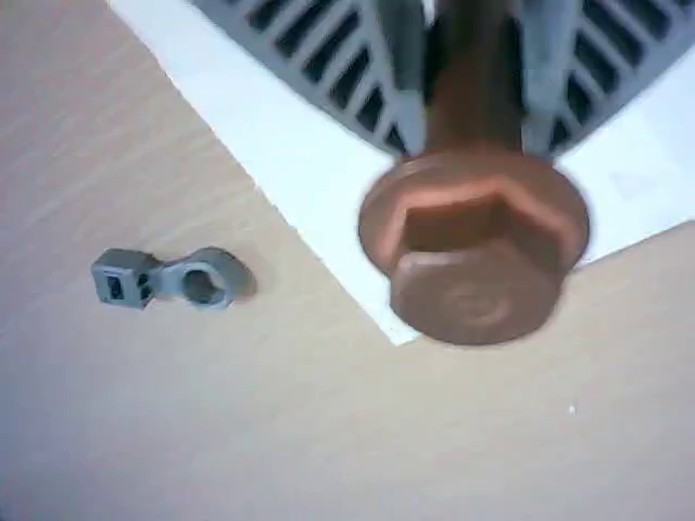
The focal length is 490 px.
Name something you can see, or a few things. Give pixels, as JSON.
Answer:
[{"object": "grey fitting", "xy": [168, 279]}, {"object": "bolt", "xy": [474, 245]}]

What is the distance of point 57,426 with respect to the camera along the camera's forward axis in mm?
321
